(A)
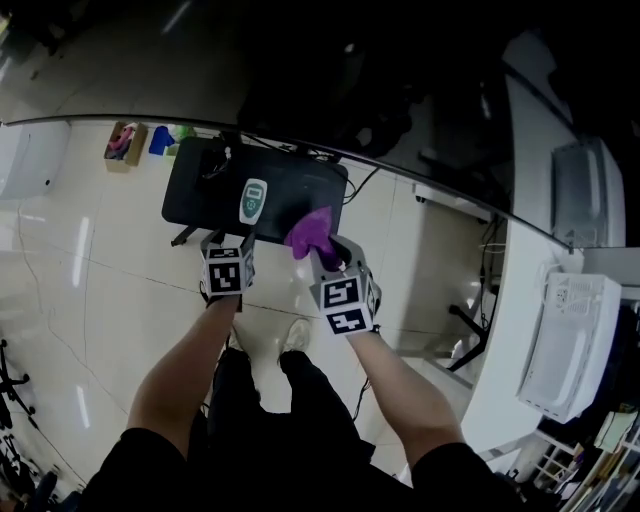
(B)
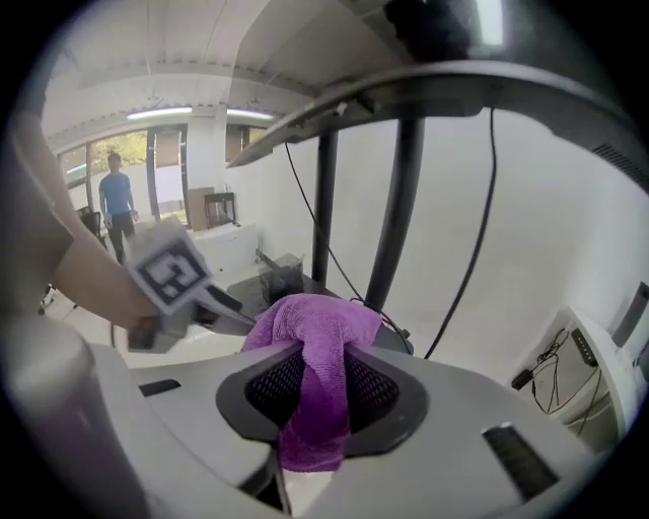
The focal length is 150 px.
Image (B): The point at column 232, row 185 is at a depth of 216.6 cm.
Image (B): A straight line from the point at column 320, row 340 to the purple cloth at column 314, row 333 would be 0.5 cm long.
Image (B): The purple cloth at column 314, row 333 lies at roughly 7.7 cm from the camera.
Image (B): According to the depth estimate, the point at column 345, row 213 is 80.3 cm from the camera.
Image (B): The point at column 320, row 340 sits 7.4 cm from the camera.
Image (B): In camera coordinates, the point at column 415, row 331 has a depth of 64.6 cm.
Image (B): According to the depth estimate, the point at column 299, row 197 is 105.8 cm from the camera.
